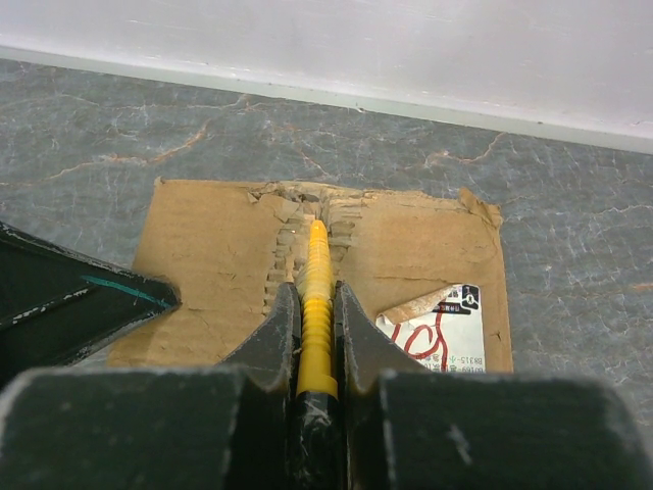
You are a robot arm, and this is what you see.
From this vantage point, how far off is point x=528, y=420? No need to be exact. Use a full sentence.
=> Along the camera's viewing axis, point x=528, y=420 is 3 cm out.
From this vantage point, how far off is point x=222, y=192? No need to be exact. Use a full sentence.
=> Along the camera's viewing axis, point x=222, y=192 is 22 cm out.
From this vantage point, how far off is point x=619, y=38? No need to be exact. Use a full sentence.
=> Along the camera's viewing axis, point x=619, y=38 is 37 cm out.
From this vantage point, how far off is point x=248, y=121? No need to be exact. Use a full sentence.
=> Along the camera's viewing axis, point x=248, y=121 is 46 cm out.
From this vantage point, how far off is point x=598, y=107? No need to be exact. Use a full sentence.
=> Along the camera's viewing axis, point x=598, y=107 is 44 cm out.
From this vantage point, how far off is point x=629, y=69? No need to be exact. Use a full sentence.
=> Along the camera's viewing axis, point x=629, y=69 is 40 cm out.
